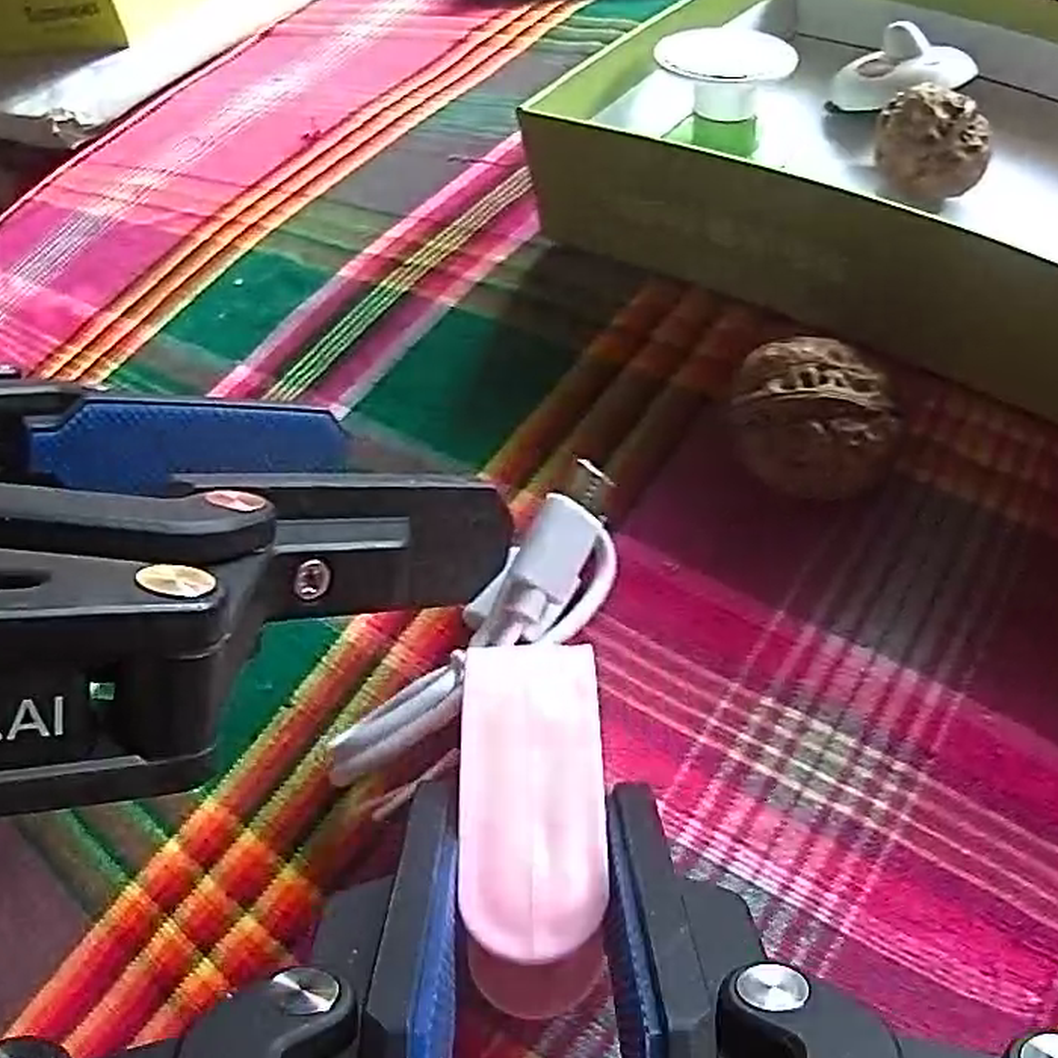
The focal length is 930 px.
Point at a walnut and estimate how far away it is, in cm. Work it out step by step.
Location: (815, 416)
Edge pixels: (815, 337), (815, 501)
Apparent span = 501 − 337 = 164 px
Physical span ≈ 2.7 cm
Distance from the camera = focal length × physical span ÷ apparent span = 930 × 2.7 ÷ 164 = 15.3 cm
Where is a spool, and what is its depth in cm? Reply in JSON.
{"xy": [717, 76], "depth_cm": 18.8}
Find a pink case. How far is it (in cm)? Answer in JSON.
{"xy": [529, 801], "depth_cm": 10.9}
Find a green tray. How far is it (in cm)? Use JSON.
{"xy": [983, 318], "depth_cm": 14.9}
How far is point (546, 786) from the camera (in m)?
0.110
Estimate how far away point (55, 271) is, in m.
0.266
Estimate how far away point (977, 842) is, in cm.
11.9
